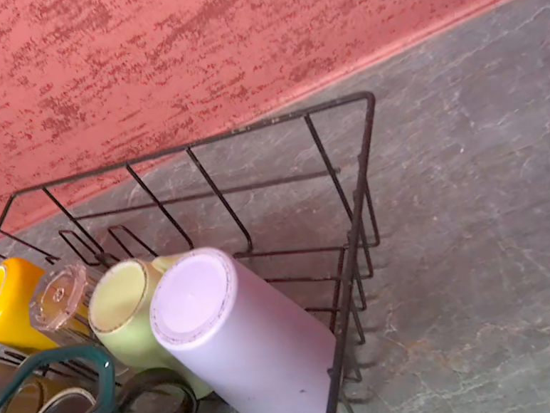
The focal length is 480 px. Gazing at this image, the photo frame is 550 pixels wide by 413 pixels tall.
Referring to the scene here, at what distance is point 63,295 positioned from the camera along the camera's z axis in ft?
1.305

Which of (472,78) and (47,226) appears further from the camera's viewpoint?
(47,226)

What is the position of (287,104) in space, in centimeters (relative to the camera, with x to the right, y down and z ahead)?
(1.1, -10.6, 56.8)

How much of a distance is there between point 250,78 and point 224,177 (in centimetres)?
11.1

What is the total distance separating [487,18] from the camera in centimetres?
49.1

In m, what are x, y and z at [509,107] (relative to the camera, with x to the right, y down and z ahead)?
(0.187, -0.072, 0.427)

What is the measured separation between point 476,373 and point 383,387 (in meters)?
0.061

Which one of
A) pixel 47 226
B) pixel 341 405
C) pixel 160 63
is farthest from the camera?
pixel 47 226

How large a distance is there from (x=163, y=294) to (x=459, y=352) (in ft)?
0.674

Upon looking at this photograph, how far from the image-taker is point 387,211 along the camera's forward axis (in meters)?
0.426

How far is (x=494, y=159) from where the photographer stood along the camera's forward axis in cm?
40.6

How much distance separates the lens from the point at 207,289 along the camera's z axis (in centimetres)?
26.1

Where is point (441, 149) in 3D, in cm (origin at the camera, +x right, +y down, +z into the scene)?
(13.8, -4.2, 43.4)

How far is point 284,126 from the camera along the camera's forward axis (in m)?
0.553

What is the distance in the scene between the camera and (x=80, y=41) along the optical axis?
52.9cm

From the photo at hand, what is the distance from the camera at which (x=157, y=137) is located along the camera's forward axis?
2.094 ft

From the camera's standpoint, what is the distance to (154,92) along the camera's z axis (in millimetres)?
585

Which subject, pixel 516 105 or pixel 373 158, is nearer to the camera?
pixel 516 105

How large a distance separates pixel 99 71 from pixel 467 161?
0.404m

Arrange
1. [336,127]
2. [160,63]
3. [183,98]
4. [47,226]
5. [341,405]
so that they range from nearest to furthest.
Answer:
[341,405] → [336,127] → [160,63] → [183,98] → [47,226]

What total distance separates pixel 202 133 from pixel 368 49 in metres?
0.221

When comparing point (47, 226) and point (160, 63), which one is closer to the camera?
point (160, 63)

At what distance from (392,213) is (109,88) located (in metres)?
0.365
